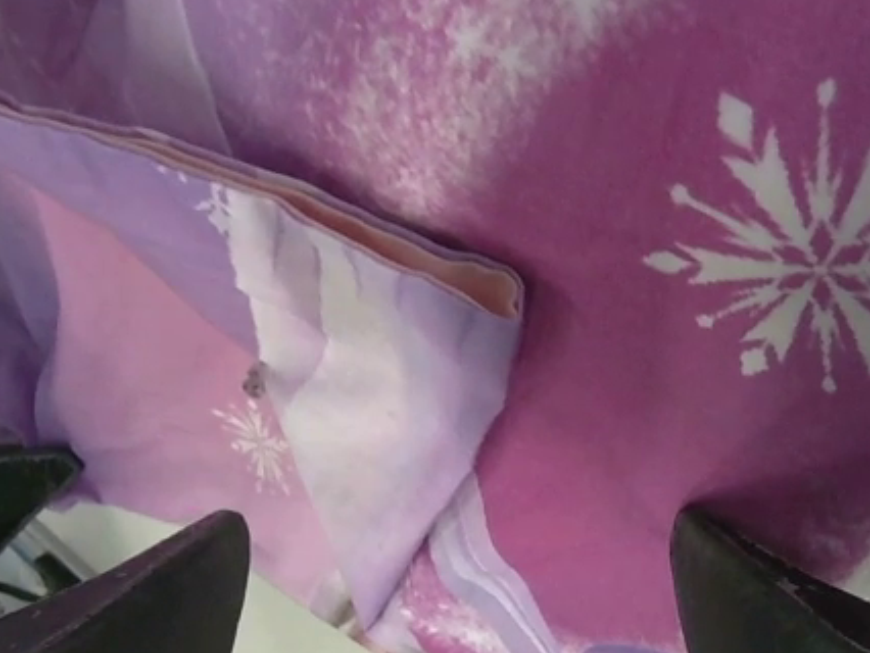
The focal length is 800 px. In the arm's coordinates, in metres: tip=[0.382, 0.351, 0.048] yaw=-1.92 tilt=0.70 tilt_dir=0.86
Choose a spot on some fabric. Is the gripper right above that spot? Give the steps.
Fabric: pixel (766, 154)
Where the gripper would land: (524, 465)
Gap right in the picture ≈ 0.035 m
Gap up in the picture ≈ 0.073 m
Picture right, in the arm's axes = (cos(yaw), sin(yaw)) = (cos(-1.92), sin(-1.92)) = (-0.342, -0.940)
Picture up, in the arm's axes = (-sin(yaw), cos(yaw)) = (0.940, -0.342)
Move = gap right × picture right + gap up × picture up = 0.035 × (-0.342, -0.940) + 0.073 × (0.940, -0.342) = (0.057, -0.058) m
Target = tip + move = (0.382, 0.351) + (0.057, -0.058) = (0.439, 0.293) m
Distance to move = √(0.057² + (-0.058)²) = 0.081 m
Lined up (within 0.02 m)? 0.081 ≥ 0.02, so no
